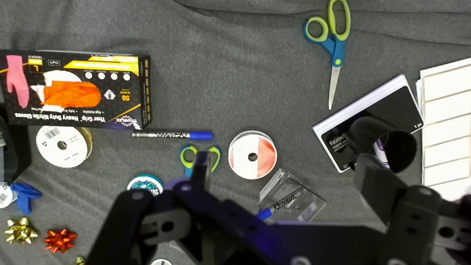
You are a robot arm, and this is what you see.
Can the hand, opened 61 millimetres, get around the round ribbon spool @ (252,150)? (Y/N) N
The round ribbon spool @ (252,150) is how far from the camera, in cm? 55.6 centimetres
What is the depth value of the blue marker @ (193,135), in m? 0.552 metres
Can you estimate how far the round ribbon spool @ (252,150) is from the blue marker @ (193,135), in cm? 12.5 centimetres
